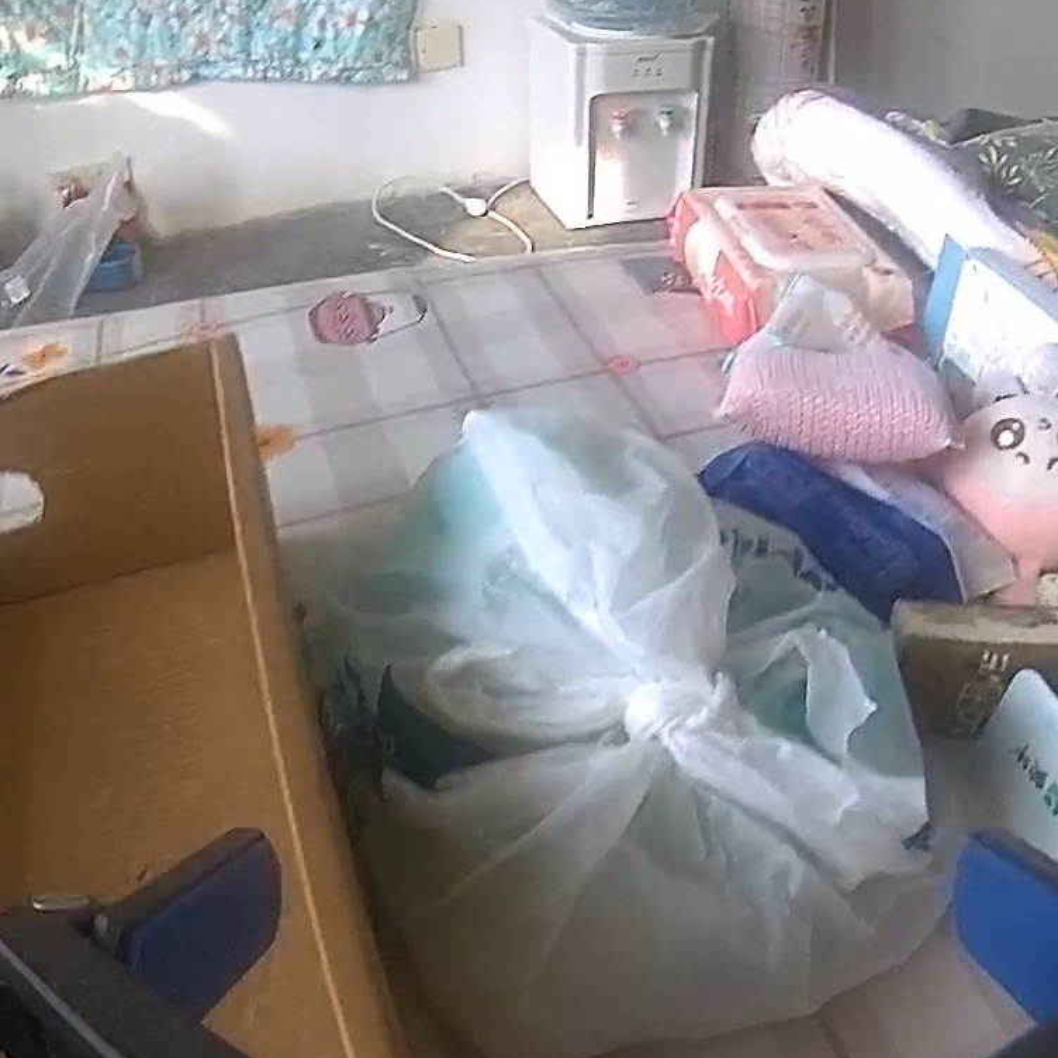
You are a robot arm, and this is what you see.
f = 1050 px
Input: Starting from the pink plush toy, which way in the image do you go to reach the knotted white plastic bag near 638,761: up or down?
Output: down
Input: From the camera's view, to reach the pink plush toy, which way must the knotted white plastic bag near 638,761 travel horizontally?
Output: right
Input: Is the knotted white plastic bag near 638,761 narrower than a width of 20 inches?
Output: yes
